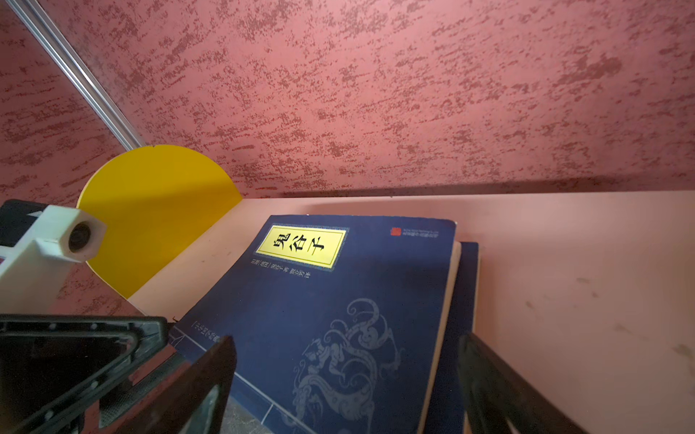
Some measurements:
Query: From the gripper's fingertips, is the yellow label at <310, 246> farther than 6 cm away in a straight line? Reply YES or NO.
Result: YES
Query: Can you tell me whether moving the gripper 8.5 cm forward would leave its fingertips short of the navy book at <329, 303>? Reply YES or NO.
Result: NO
